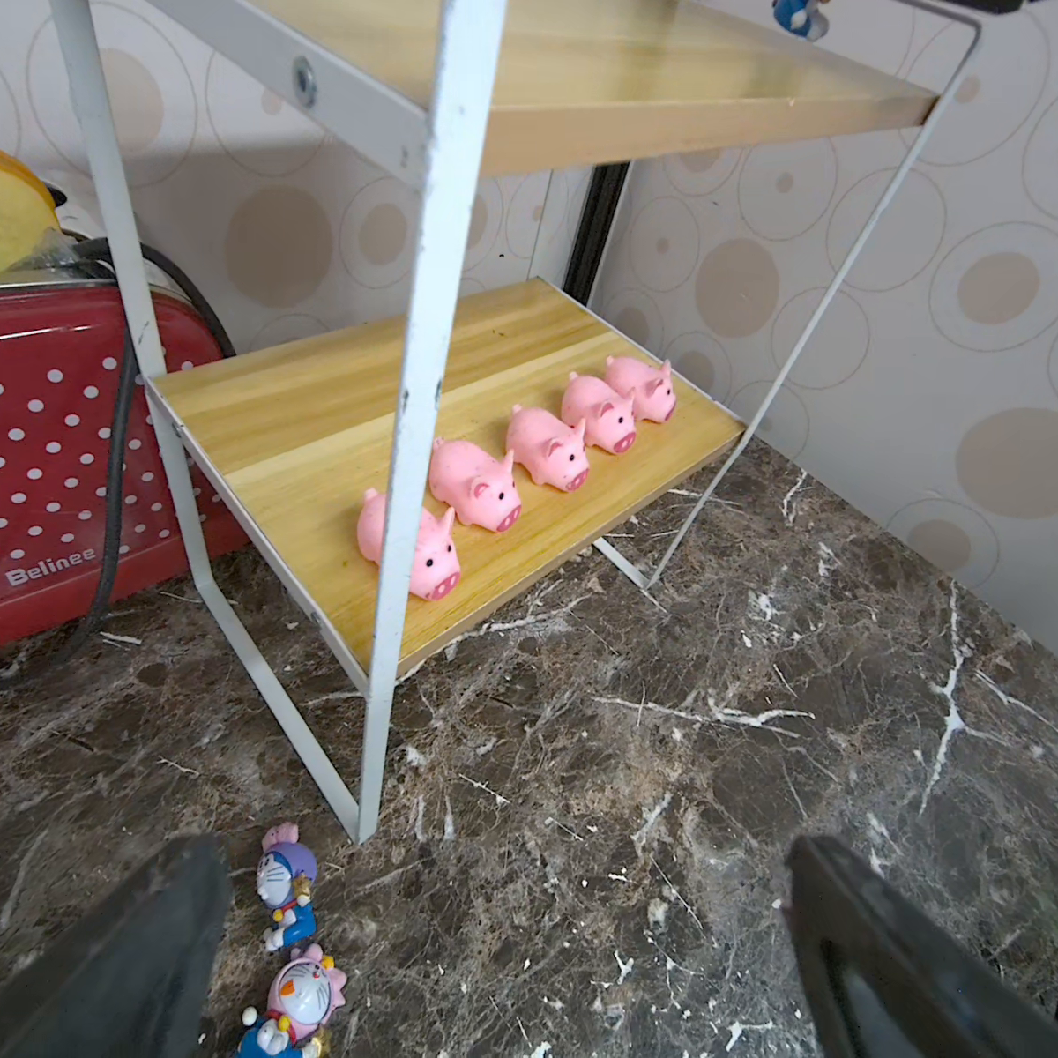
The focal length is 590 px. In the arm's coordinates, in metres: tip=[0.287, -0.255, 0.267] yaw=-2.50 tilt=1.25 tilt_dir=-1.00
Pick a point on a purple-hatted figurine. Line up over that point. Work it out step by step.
Purple-hatted figurine: at (288, 868)
Going straight down, the gripper lands at: (398, 1053)
Offset right in the image ≈ -0.063 m
Offset up in the image ≈ 0.063 m
Image right, in the arm's axes = (cos(yaw), sin(yaw)) = (cos(-2.50), sin(-2.50)) = (-0.801, -0.598)
Image up, in the arm's axes = (-sin(yaw), cos(yaw)) = (0.598, -0.801)
Move = offset right × image right + offset up × image up = -0.063 × (-0.801, -0.598) + 0.063 × (0.598, -0.801) = (0.088, -0.013) m
Goal = tip + move = (0.287, -0.255) + (0.088, -0.013) = (0.375, -0.268) m
Length of the move = √(0.088² + (-0.013)²) = 0.089 m
Lined up to begin with (within 0.02 m)? 0.089 ≥ 0.02, so no
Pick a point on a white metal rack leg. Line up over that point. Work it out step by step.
White metal rack leg: at (641, 578)
Going straight down, the gripper lands at: (398, 1053)
Offset right in the image ≈ 0.171 m
Offset up in the image ≈ 0.296 m
Image right, in the arm's axes = (cos(yaw), sin(yaw)) = (cos(-2.50), sin(-2.50)) = (-0.801, -0.598)
Image up, in the arm's axes = (-sin(yaw), cos(yaw)) = (0.598, -0.801)
Move = offset right × image right + offset up × image up = 0.171 × (-0.801, -0.598) + 0.296 × (0.598, -0.801) = (0.040, -0.339) m
Goal = tip + move = (0.287, -0.255) + (0.040, -0.339) = (0.327, -0.594) m
Length of the move = √(0.040² + (-0.339)²) = 0.341 m
Lined up to begin with (within 0.02 m)? 0.341 ≥ 0.02, so no
